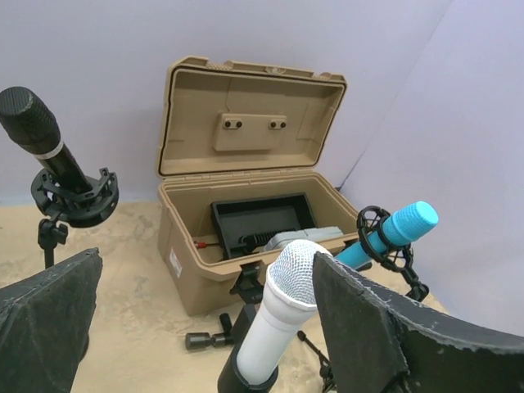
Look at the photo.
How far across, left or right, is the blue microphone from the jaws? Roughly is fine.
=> Around 243mm right.
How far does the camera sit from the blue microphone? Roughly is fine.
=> It's 446mm away.
